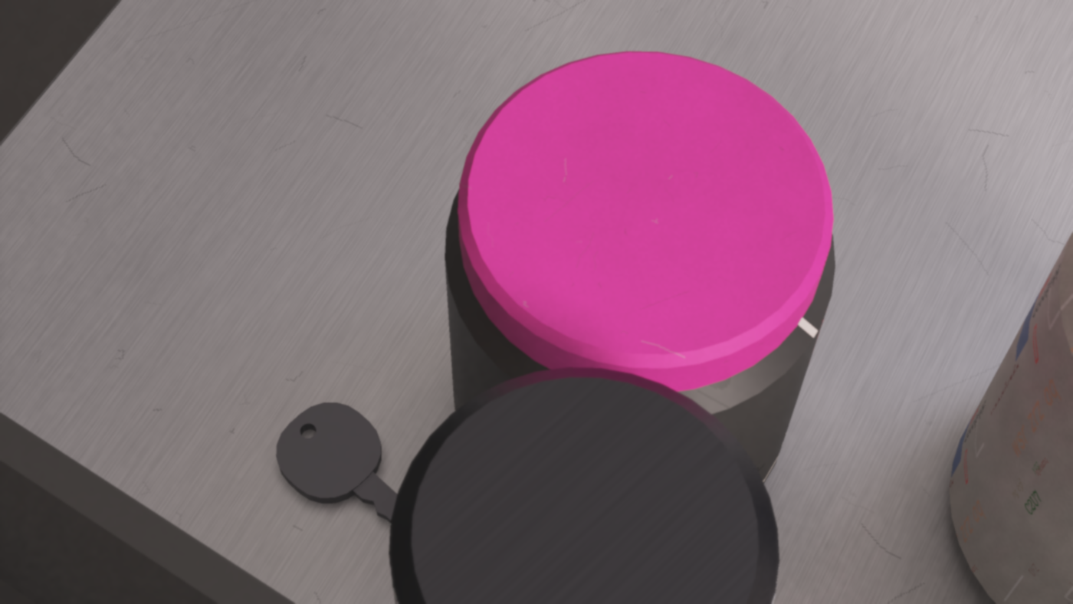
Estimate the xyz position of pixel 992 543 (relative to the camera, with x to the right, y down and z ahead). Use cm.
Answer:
(10.3, 5.5, 39.3)

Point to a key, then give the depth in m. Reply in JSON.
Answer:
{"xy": [335, 457], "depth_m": 0.424}

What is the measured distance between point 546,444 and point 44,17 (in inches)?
25.95

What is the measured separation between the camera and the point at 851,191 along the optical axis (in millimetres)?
469

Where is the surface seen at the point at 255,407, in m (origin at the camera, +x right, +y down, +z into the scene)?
(-0.070, 0.026, 0.435)

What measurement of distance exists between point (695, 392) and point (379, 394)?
11.5cm

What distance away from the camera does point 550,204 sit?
1.148ft

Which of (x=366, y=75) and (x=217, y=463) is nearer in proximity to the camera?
(x=217, y=463)

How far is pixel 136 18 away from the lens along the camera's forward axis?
0.494m

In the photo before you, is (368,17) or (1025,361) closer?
(1025,361)

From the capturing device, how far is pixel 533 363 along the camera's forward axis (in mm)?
350

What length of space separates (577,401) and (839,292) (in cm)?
16.9

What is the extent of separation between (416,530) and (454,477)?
0.012 meters

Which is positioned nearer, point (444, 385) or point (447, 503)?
point (447, 503)

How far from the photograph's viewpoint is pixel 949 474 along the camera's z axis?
0.428 m

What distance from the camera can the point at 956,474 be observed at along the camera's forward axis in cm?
41.3

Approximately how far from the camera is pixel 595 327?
0.336 meters

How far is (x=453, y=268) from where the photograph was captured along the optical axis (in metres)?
0.364
